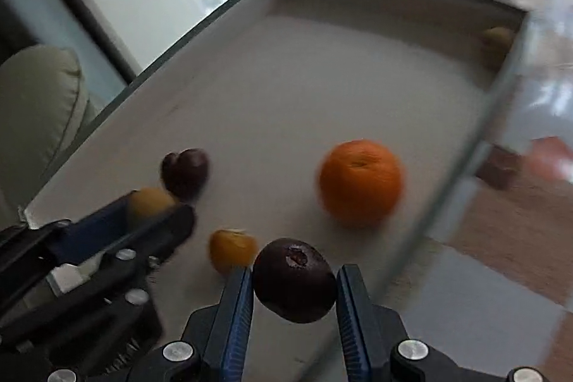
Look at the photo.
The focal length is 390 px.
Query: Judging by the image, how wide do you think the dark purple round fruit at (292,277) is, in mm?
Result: About 28 mm.
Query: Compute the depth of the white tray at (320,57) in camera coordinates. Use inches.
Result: I'd say 10.1 in.
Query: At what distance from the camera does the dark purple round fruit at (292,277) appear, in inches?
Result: About 4.4 in from the camera.
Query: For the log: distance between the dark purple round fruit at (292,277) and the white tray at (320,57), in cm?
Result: Looks like 18.4 cm.
